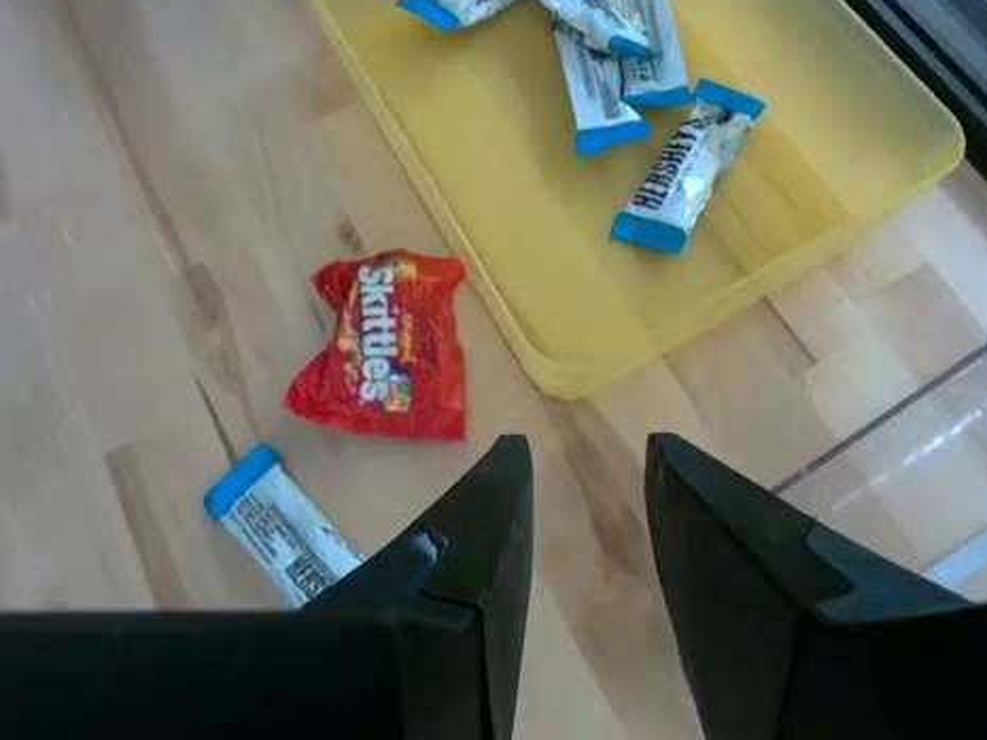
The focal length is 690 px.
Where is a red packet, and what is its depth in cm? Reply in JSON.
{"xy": [381, 382], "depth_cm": 27.2}
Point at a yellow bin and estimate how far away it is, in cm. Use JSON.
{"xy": [597, 304], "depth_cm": 30.0}
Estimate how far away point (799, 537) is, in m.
0.071
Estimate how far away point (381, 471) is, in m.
0.274
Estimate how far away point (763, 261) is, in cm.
30.7
